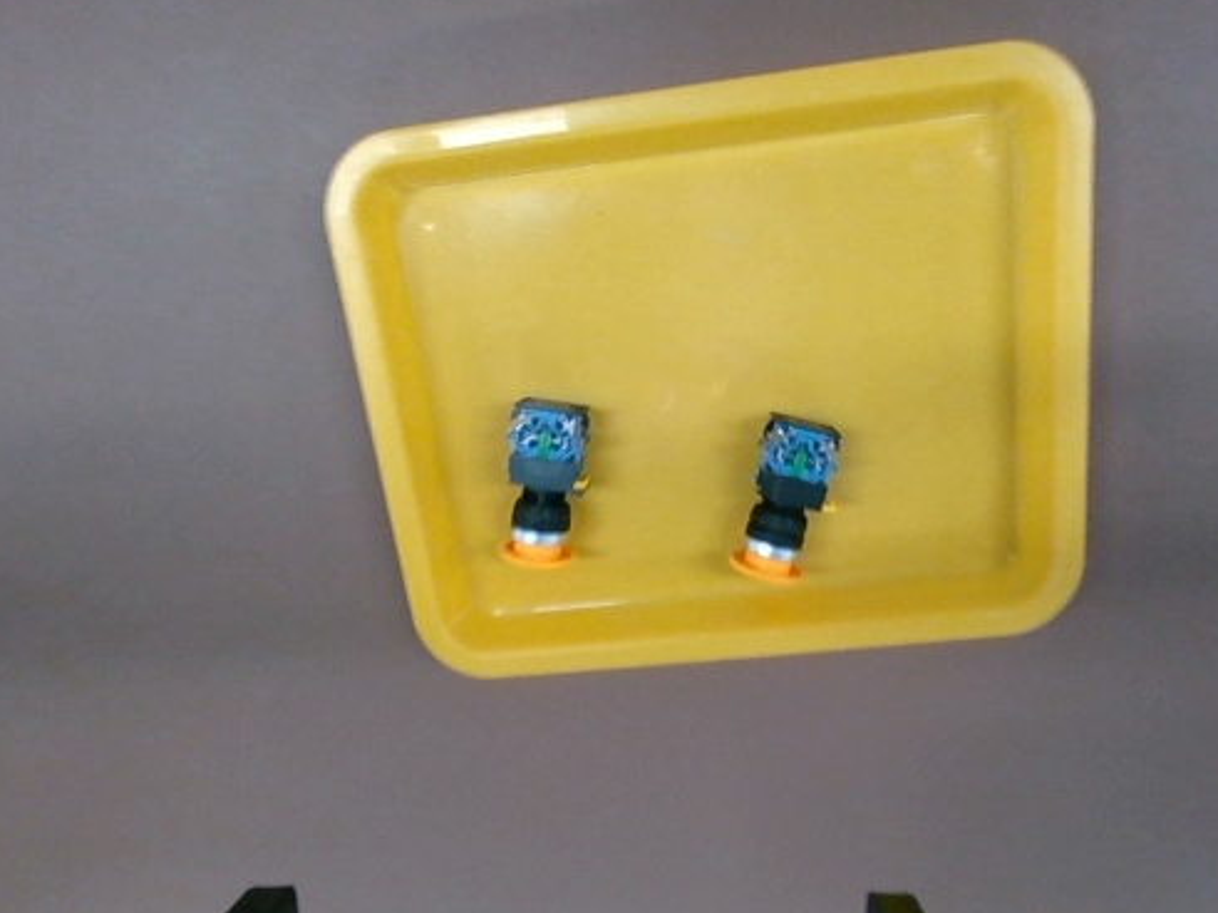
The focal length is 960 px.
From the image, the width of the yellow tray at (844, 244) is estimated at 33.4 cm.
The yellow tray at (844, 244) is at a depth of 44.5 cm.
